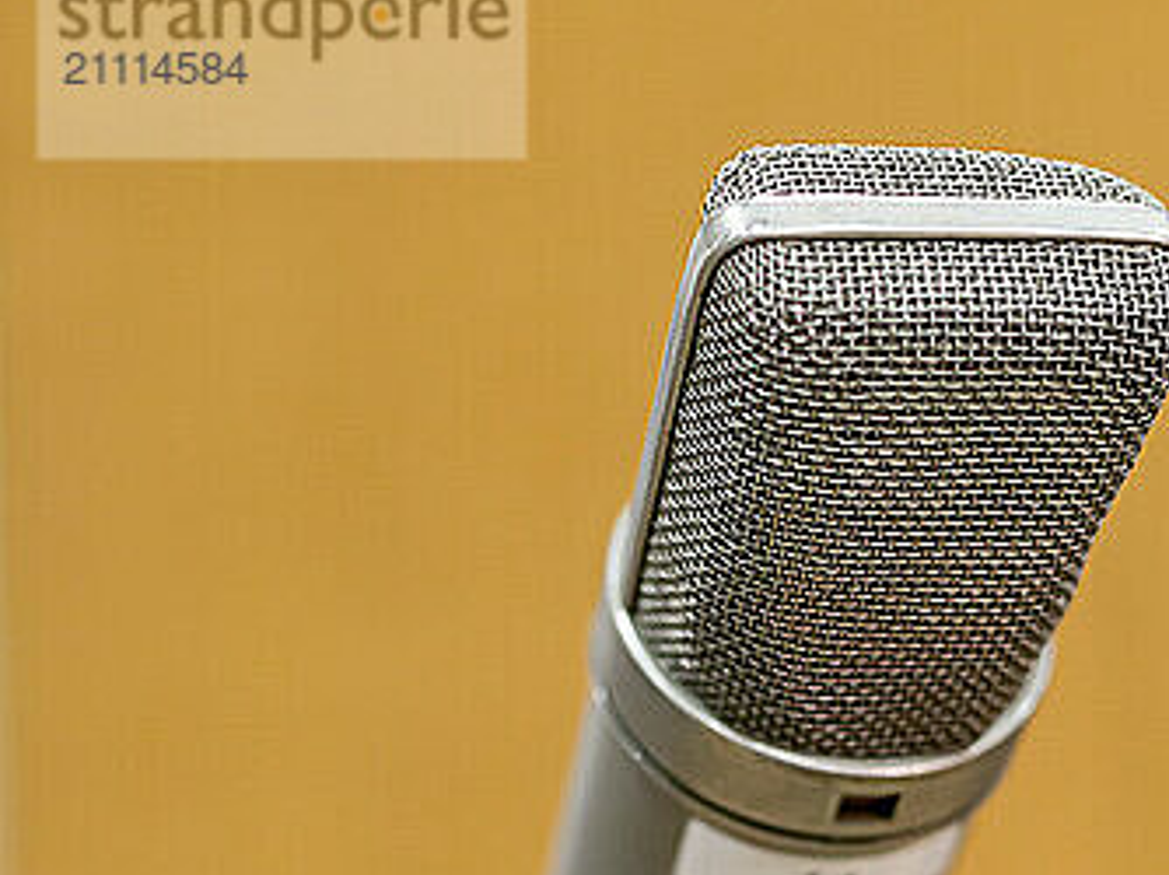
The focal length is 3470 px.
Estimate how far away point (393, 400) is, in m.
0.782
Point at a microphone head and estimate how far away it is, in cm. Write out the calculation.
Position in the image: (894, 432)
Opposite edges: (747, 733), (1034, 159)
Apparent size = √((1034 - 747)² + (733 - 159)²) = 642 px
Real size ≈ 7.4 cm
Depth = focal length · real size / apparent size = 3470 · 7.4 / 642 = 40.0 cm
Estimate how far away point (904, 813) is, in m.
0.444
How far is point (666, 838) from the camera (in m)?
0.448
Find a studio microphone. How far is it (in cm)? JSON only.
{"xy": [813, 680], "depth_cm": 42.3}
